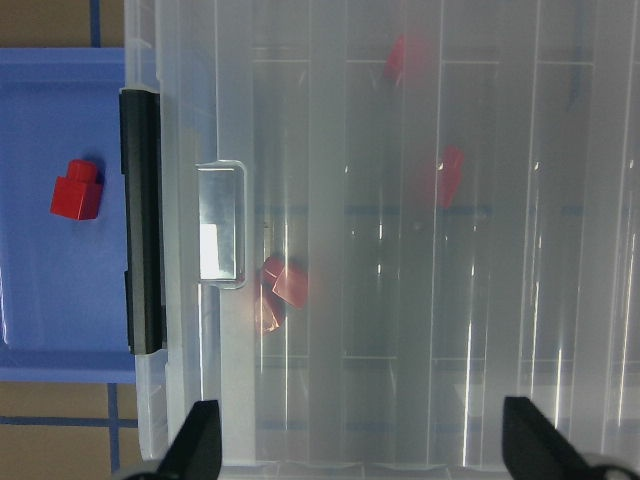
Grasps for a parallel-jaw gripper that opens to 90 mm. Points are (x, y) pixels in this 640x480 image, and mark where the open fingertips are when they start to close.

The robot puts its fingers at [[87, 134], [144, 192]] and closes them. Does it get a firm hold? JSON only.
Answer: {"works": false, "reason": "misses"}

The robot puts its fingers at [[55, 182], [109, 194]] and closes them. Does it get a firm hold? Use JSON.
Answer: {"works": true}

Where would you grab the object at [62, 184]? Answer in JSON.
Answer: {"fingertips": [[50, 188], [113, 190]]}

